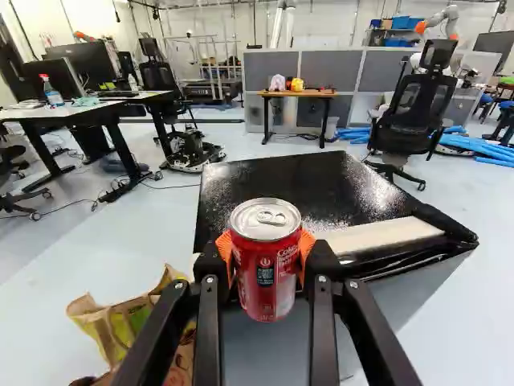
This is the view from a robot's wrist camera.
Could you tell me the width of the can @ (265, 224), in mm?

It measures about 49 millimetres.

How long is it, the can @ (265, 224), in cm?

11.4 centimetres.

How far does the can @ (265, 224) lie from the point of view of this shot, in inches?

The can @ (265, 224) sits about 5.8 inches away.

